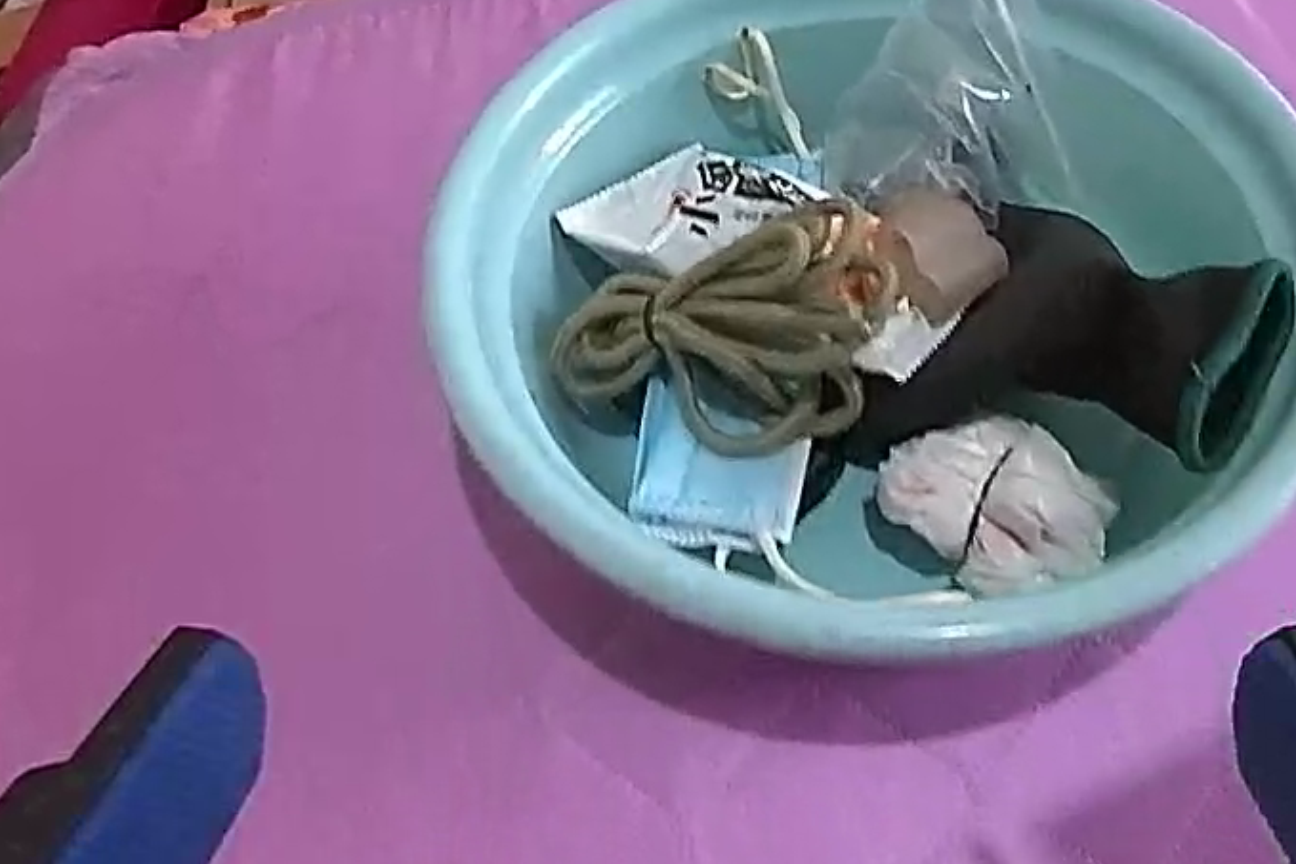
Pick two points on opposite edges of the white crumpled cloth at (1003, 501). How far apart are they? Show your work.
Physical size ≈ 4.7 cm
Edges: (947, 562), (1058, 444)
Size in pixels = √((1058 − 947)² + (562 − 444)²) = 162 px
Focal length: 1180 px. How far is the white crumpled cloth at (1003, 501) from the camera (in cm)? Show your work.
Depth = focal length × physical size / size in pixels = 1180 × 4.7 / 162 = 34.2 cm
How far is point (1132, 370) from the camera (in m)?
0.293
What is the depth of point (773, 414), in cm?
34.7
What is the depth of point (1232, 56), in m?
0.359
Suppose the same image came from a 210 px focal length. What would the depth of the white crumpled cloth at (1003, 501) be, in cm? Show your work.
Depth = focal length × physical size / size in pixels = 210 × 4.7 / 162 = 6.1 cm
